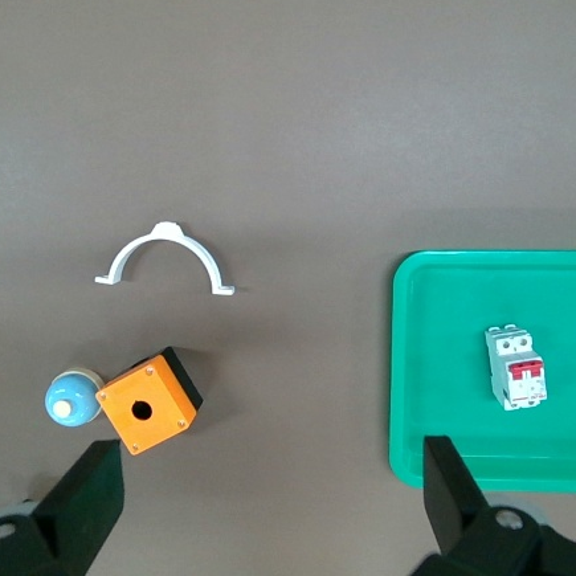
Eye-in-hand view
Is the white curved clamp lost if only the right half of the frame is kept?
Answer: yes
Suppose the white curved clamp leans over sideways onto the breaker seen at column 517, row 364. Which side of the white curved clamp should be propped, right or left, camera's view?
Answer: right
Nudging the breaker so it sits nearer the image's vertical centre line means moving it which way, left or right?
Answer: left
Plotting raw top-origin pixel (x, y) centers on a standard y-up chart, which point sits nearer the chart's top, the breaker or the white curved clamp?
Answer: the breaker
